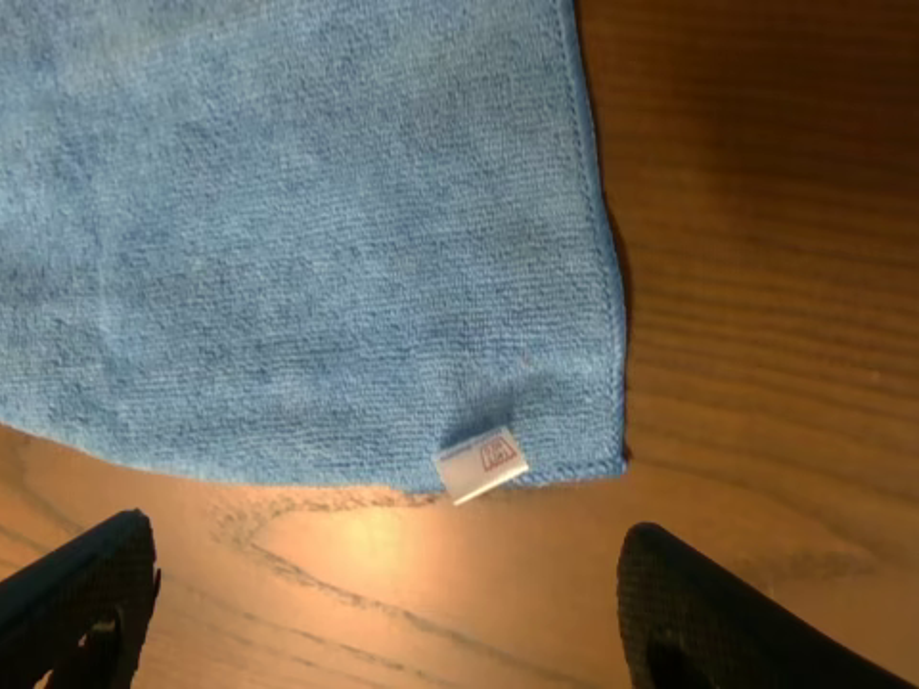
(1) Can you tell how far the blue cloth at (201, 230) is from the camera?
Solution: 18.6 cm.
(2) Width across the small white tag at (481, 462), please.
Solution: 1.4 cm.
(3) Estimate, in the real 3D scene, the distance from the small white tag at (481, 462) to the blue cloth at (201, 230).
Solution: 10.7 cm.
